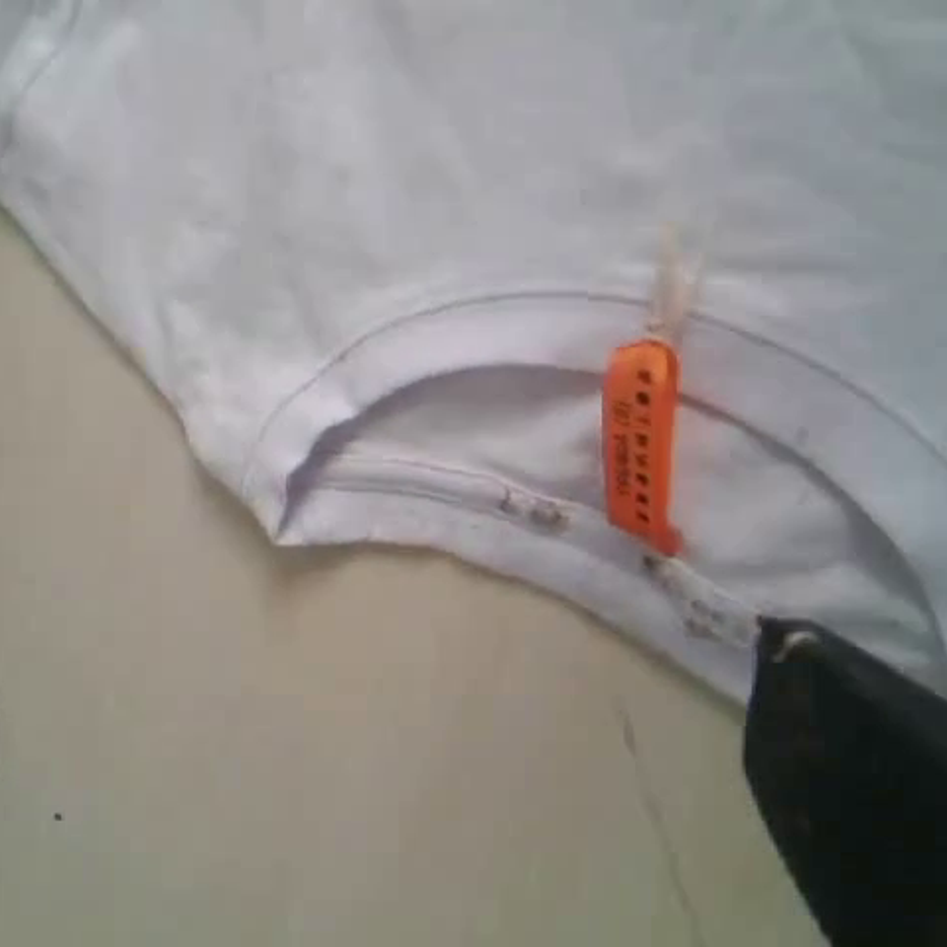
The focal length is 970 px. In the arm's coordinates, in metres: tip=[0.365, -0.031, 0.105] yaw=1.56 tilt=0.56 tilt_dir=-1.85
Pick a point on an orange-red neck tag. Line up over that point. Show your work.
Orange-red neck tag: pixel (642, 444)
Where the gripper would land: (643, 475)
Offset right in the picture ≈ 0.000 m
Offset up in the picture ≈ 0.007 m
Picture right, in the arm's axes = (cos(yaw), sin(yaw)) = (cos(1.56), sin(1.56)) = (0.011, 1.000)
Picture up, in the arm's axes = (-sin(yaw), cos(yaw)) = (-1.000, 0.011)
Move = offset right * picture right + offset up * picture up = 0.000 * (0.011, 1.000) + 0.007 * (-1.000, 0.011) = (-0.007, 0.000) m
Goal = tip + move = (0.365, -0.031) + (-0.007, 0.000) = (0.358, -0.031) m
Distance to move = sqrt((-0.007)^2 + 0.000^2) = 0.007 m
Lined up before moving (within 0.02 m)? 0.007 < 0.02, so yes
